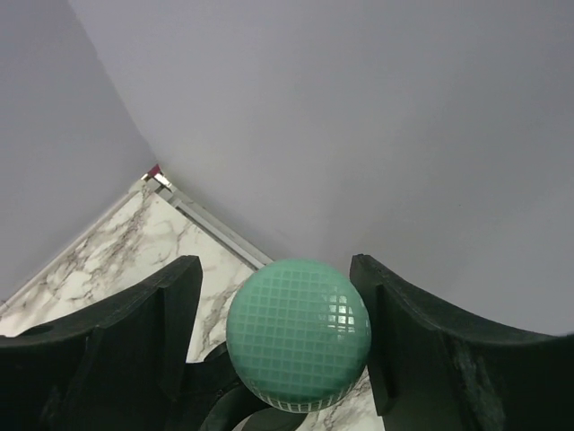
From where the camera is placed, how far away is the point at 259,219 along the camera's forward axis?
0.451 metres

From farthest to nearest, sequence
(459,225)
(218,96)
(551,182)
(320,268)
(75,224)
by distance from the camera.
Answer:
(75,224)
(218,96)
(459,225)
(551,182)
(320,268)

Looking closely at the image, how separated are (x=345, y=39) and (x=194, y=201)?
414 millimetres

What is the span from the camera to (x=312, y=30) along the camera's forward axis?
0.613ft

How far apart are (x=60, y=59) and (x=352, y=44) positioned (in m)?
0.330

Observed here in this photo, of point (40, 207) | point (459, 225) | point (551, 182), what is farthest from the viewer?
point (40, 207)

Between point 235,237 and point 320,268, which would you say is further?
point 235,237

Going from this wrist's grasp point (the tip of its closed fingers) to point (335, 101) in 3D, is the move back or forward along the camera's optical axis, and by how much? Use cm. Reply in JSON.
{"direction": "forward", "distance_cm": 6.6}

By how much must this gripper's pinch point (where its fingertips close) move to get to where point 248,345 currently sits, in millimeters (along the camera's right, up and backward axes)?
(-4, -14, 57)

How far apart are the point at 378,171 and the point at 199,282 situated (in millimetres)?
146

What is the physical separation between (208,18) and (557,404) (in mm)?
259

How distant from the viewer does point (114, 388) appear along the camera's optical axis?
7.4cm

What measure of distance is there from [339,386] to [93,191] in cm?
50.7

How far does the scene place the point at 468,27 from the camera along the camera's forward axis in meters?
0.138

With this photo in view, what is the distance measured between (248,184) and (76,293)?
0.292 m

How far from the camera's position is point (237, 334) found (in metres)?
0.094

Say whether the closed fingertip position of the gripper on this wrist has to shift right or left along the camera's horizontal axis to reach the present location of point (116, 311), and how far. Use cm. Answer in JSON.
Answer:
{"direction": "left", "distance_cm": 3.7}

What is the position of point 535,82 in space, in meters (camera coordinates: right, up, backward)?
(0.097, 0.053, -0.138)

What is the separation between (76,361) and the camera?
61 millimetres

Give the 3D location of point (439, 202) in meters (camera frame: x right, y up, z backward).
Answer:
(0.095, 0.009, -0.221)

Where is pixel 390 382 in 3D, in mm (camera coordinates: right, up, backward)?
(27, -44, -94)

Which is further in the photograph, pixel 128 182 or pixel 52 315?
pixel 128 182

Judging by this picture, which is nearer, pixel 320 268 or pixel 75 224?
pixel 320 268

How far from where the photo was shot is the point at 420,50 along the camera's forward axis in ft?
0.518

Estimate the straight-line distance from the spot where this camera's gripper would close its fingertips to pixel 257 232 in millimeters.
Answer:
345

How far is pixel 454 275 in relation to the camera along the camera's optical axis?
0.883 feet

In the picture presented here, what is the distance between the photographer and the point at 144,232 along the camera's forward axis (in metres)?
0.515
